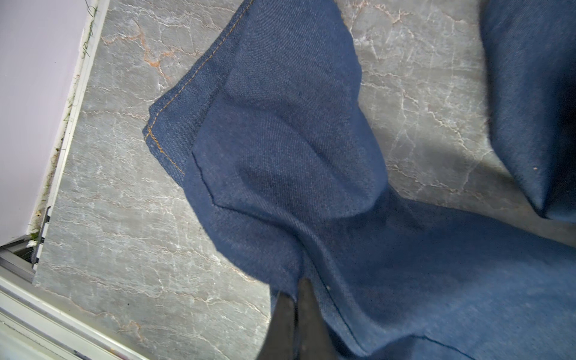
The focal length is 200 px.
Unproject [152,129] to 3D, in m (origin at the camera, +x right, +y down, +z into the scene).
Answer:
(-0.131, -0.043, 0.191)

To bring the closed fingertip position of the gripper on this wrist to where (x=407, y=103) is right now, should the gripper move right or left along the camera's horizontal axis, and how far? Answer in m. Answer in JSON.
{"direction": "right", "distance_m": 0.102}

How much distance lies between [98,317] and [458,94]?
1.440 ft

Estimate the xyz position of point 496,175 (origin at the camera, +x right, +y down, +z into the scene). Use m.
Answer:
(0.182, -0.002, 0.178)

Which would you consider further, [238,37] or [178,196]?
[178,196]

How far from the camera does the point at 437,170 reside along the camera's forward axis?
0.18 m

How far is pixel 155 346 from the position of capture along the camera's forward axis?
24.1 cm

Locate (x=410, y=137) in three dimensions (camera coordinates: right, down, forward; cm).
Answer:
(10.6, -3.3, 17.9)

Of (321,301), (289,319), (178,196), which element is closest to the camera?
(289,319)

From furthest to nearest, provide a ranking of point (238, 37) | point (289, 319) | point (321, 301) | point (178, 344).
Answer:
point (178, 344) → point (238, 37) → point (321, 301) → point (289, 319)

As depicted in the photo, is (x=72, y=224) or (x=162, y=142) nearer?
(x=162, y=142)

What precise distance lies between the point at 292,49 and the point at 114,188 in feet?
0.72

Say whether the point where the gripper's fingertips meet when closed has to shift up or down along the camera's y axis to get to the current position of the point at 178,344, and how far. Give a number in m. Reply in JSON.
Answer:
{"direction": "down", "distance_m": 0.133}

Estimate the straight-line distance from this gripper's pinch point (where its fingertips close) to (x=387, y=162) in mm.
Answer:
142

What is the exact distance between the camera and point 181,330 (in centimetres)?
23.3

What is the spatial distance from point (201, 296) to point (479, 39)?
345mm

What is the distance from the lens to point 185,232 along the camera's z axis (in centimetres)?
21.3

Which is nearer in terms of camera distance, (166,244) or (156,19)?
(156,19)

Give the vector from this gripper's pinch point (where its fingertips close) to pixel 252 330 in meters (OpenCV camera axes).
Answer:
(-0.042, 0.108, 0.131)

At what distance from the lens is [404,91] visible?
174 millimetres

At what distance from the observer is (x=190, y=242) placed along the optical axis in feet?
0.70

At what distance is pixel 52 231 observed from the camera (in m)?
0.23

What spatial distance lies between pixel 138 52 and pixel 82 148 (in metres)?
0.11

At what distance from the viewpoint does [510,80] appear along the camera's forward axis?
0.516ft

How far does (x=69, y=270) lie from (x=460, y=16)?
45.8cm

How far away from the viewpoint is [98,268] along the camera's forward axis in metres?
0.23

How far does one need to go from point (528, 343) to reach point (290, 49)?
11.52 inches
